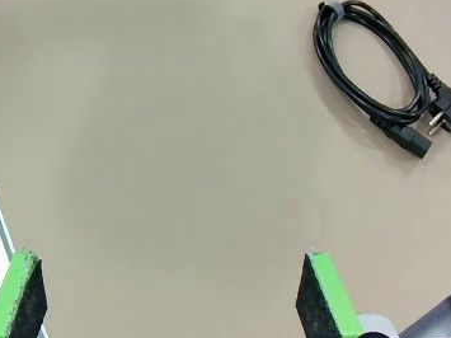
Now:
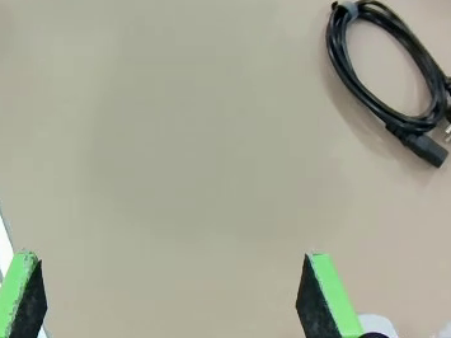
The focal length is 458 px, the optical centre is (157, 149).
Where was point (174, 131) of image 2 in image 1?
[166, 121]
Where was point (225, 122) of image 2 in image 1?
[215, 113]
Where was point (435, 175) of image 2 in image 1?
[418, 166]
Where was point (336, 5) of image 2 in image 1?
[322, 5]
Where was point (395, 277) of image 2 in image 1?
[382, 263]
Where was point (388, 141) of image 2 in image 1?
[372, 133]
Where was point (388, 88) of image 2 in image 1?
[372, 83]
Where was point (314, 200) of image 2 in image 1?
[301, 187]
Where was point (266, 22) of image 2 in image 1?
[255, 20]
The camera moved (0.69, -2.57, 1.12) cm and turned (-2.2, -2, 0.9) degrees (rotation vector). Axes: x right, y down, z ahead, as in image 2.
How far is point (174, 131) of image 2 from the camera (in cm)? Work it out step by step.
Match in image 1: (166, 121)
Lens distortion: small
With the camera's turn undone = (166, 121) rotated by (2.2, 2, -0.9) degrees = (181, 103)
Parallax in y = 103 - 131 = -28 px
Pixels from centre = 103 - 149 = -46 px
Depth = (focal length * move down - pixels from centre * move ahead) / parallax = (458 * (-2.57) - (-46) * 1.12) / (-28) = (-1177.06 - (-51.52)) / (-28) = -1125.54 / (-28) = 40.2 cm
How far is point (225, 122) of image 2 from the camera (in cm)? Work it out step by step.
Match in image 1: (215, 113)
Lens distortion: small
With the camera's turn undone = (215, 113) rotated by (2.2, 2, -0.9) degrees = (231, 94)
Parallax in y = 94 - 122 = -28 px
Pixels from centre = 94 - 149 = -55 px
Depth = (focal length * move down - pixels from centre * move ahead) / parallax = (458 * (-2.57) - (-55) * 1.12) / (-28) = (-1177.06 - (-61.6)) / (-28) = -1115.46 / (-28) = 39.8 cm
